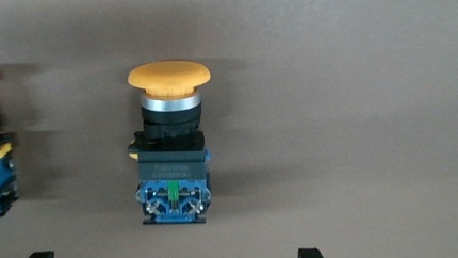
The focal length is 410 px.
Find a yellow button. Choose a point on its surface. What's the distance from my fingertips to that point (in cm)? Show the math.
Where the fingertips would meet: at (176, 257), depth ~ 16.4 cm
Yellow button: at (164, 79), depth ~ 19.3 cm
Forward = object depth - fingertip depth = 19.3 - 16.4 = 2.9 cm
Right of the fingertips ~ -0.8 cm
Down from the fingertips ~ -7.3 cm
Total distance = sqrt(forward**2 + right**2 + down**2) = sqrt(2.9**2 + (-0.8)**2 + (-7.3)**2) = 7.9 cm
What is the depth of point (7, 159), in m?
0.23
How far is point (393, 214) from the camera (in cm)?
24.2
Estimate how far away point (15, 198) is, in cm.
23.4
